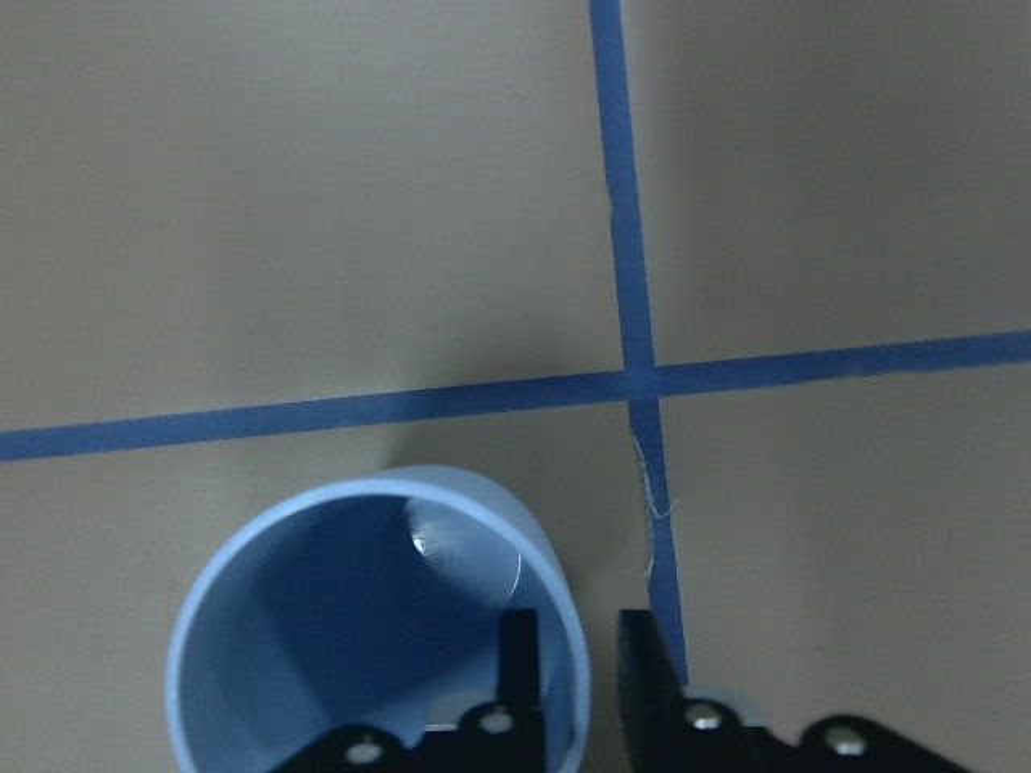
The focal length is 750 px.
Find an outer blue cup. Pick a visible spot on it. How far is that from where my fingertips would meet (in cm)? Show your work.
Where the fingertips would meet: pixel (577, 656), depth: about 16.0 cm
Outer blue cup: pixel (348, 607), depth: about 21.3 cm
Forward = object depth - fingertip depth = 21.3 - 16.0 = 5.3 cm
Right of the fingertips: about -6.2 cm
Down from the fingertips: about 0.5 cm
Distance = sqrt(forward^2 + right^2 + down^2) = sqrt(5.3^2 + (-6.2)^2 + 0.5^2) = 8.2 cm
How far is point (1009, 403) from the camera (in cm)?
23.5
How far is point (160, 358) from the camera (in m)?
0.24
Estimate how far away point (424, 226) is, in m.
0.24
